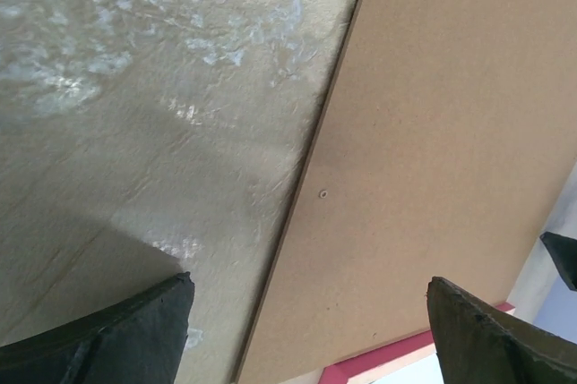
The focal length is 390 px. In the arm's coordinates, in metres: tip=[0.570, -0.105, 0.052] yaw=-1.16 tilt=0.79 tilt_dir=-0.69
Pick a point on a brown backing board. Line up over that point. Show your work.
Brown backing board: pixel (474, 81)
Going straight down, the gripper lands at: (263, 246)
Offset right in the image ≈ 0.150 m
Offset up in the image ≈ 0.055 m
Image right, in the arm's axes = (cos(yaw), sin(yaw)) = (cos(-1.16), sin(-1.16)) = (0.399, -0.917)
Image up, in the arm's axes = (-sin(yaw), cos(yaw)) = (0.917, 0.399)
Move = offset right * image right + offset up * image up = 0.150 * (0.399, -0.917) + 0.055 * (0.917, 0.399) = (0.110, -0.116) m
Goal = tip + move = (0.570, -0.105) + (0.110, -0.116) = (0.680, -0.221) m
Distance to move = sqrt(0.110^2 + (-0.116)^2) = 0.160 m
Lined up already (within 0.02 m)? 0.160 >= 0.02, so no
